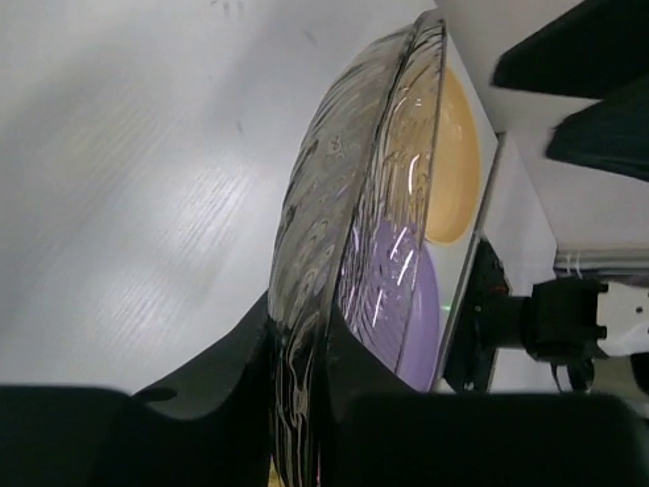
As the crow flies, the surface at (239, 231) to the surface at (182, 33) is 0.13 m.
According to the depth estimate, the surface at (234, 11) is 0.36 m from the camera.
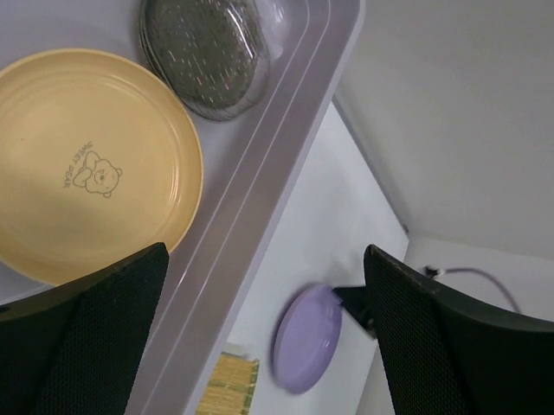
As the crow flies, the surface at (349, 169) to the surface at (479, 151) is 0.23 m.
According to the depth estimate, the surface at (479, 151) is 0.60 m from the camera.
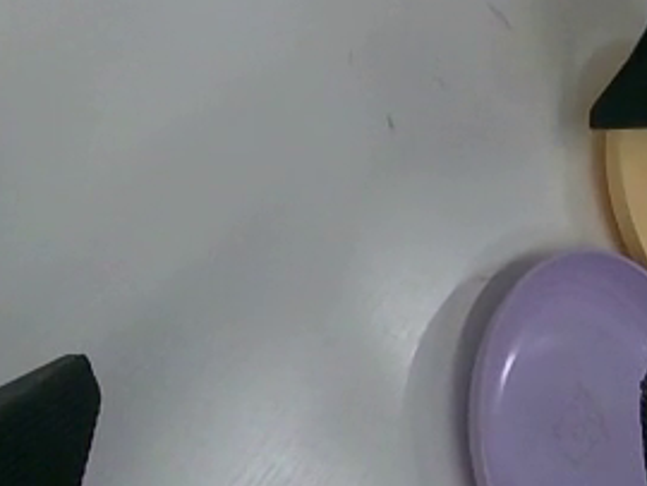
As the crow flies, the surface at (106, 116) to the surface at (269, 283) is 0.10 m.
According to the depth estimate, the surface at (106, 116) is 0.39 m from the camera.
